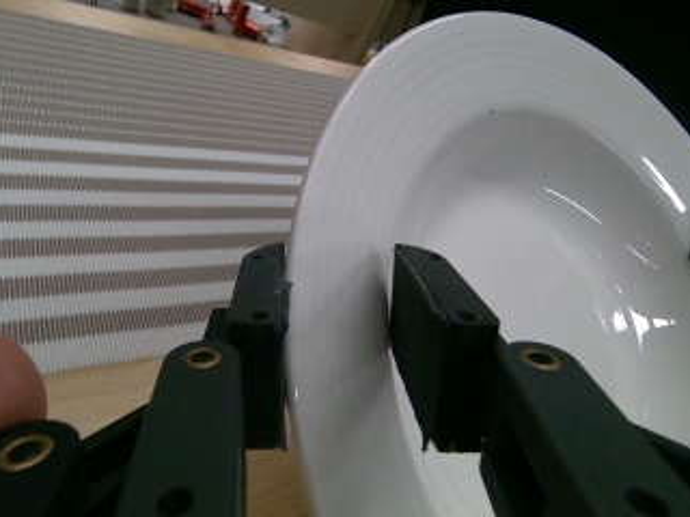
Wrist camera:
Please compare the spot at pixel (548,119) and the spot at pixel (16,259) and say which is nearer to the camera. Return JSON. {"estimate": "spot at pixel (548,119)"}
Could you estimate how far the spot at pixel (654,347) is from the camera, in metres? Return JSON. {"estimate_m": 0.18}
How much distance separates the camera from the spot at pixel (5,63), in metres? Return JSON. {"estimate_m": 0.28}
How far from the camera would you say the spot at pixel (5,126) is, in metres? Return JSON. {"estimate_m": 0.24}
